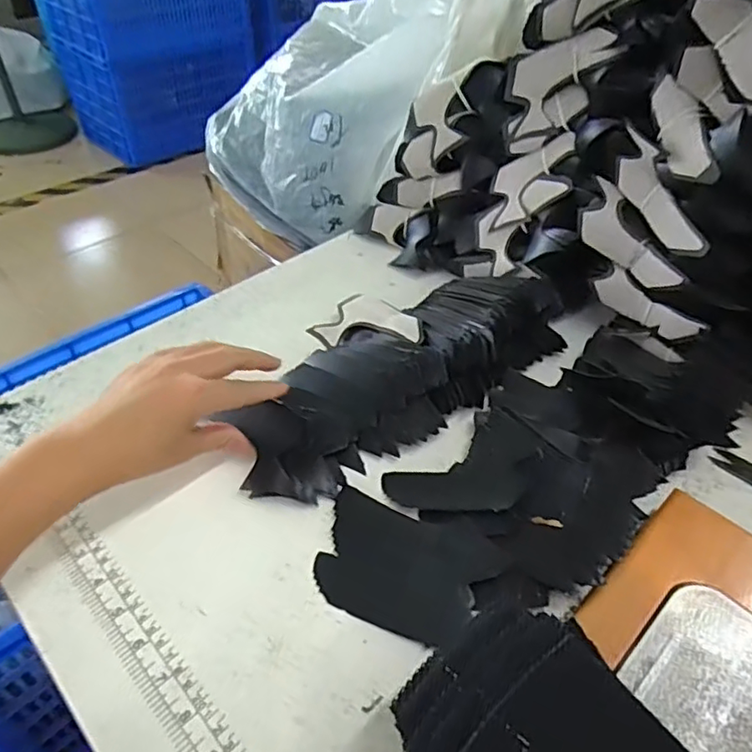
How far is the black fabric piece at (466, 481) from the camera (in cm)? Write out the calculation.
Endpoints: (404, 507), (529, 428)
Actual size ~ 10.2 cm
Apparent size = sqrt((529 - 404)**2 + (507 - 428)**2) = 148 px
Focal length ~ 600 px
Distance = focal length * actual size / apparent size = 600 * 10.2 / 148 = 41.4 cm
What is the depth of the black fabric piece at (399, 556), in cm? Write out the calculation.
Endpoints: (334, 505), (503, 571)
Actual size ~ 11.2 cm
Apparent size = sqrt((503 - 334)**2 + (571 - 505)**2) = 181 px
Distance = focal length * actual size / apparent size = 600 * 11.2 / 181 = 37.1 cm
